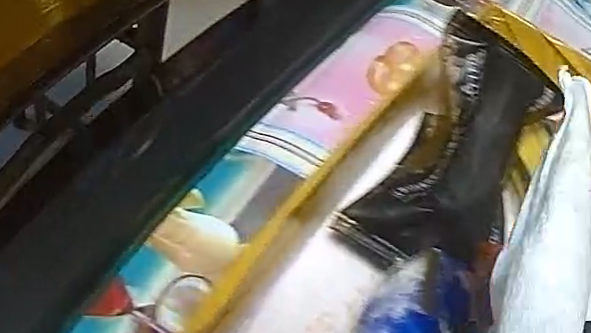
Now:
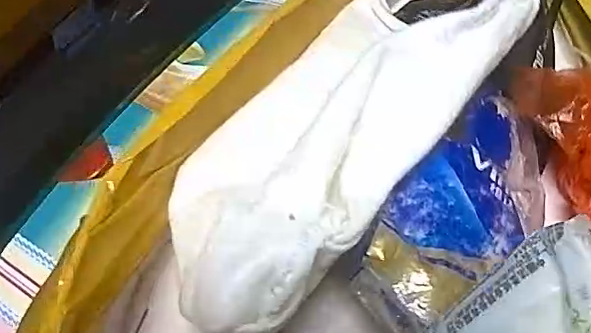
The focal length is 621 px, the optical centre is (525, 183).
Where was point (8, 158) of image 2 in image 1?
[38, 290]
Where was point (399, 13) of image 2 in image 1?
[380, 189]
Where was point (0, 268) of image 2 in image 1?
out of view
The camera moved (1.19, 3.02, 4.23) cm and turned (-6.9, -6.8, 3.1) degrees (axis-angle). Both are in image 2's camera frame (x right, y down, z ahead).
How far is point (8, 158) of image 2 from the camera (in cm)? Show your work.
Same point in image 1: (38, 290)
Lens distortion: too large to triangulate
Depth by eye: about 13.2 cm
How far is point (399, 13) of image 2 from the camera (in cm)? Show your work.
Same point in image 1: (380, 189)
Lens distortion: too large to triangulate
Depth by eye: about 19.6 cm
